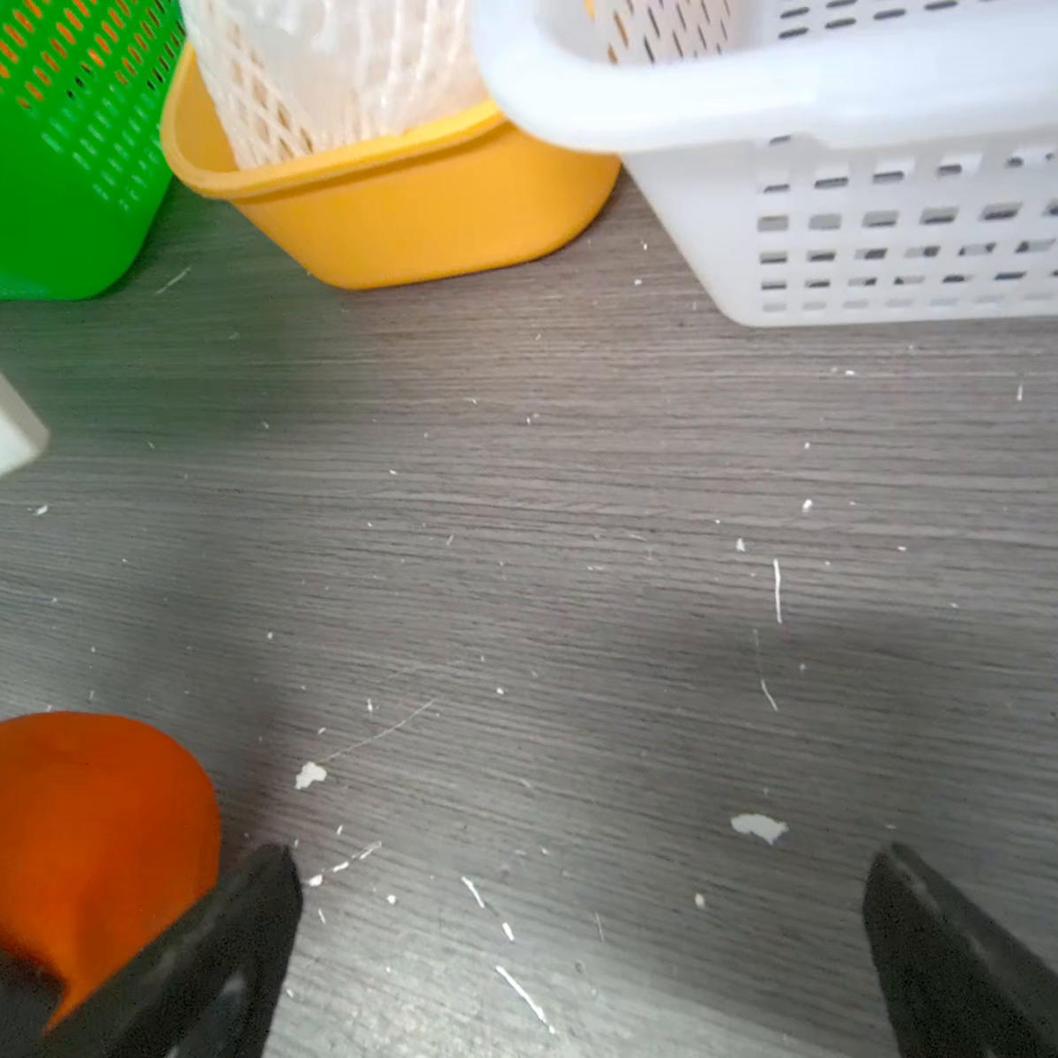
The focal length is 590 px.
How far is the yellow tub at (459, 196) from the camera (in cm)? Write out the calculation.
Actual span: about 14.3 cm
Edge pixels: (163, 148), (586, 226)
Span in pixels = sqrt((586 - 163)^2 + (226 - 148)^2) = 430 px
Depth = focal length * actual span / span in pixels = 590 * 14.3 / 430 = 19.6 cm
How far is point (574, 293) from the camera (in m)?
0.215
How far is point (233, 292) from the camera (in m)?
0.275
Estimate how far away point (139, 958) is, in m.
0.070
